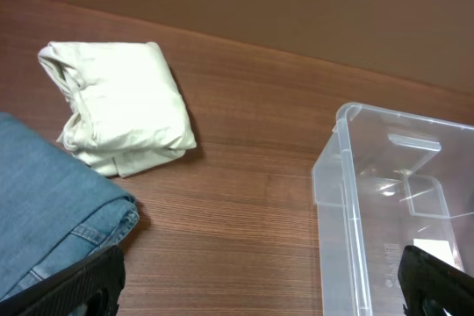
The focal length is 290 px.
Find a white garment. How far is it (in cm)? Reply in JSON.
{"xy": [127, 134], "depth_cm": 34.3}
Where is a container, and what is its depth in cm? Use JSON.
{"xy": [424, 181], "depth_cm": 49.1}
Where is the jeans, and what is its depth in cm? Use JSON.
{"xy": [59, 213], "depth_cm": 30.1}
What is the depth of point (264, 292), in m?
0.359
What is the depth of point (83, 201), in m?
0.311
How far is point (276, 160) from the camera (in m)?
0.454
